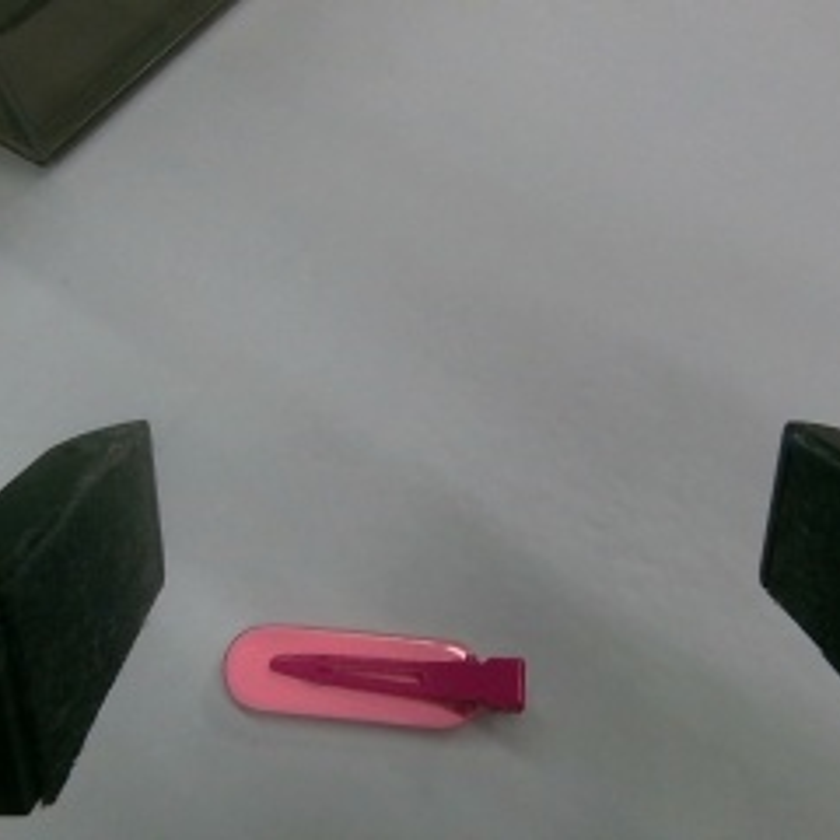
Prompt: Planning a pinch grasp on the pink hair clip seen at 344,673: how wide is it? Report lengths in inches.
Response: 0.6 inches

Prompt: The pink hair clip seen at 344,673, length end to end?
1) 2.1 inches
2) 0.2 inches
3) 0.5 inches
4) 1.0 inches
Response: 1

